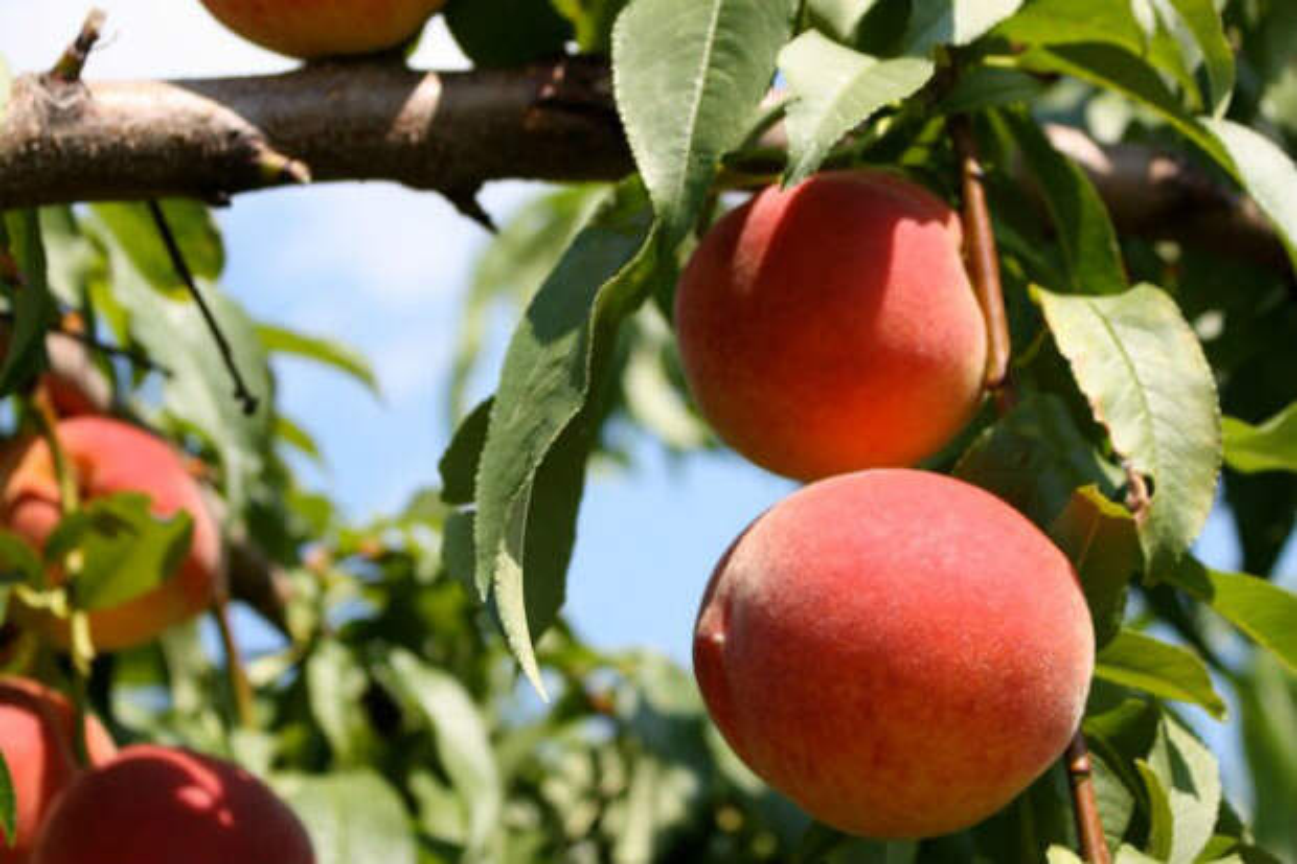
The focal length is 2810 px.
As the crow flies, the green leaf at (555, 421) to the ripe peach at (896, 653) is 7.8 cm.
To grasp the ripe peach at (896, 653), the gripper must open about 7.6 cm.
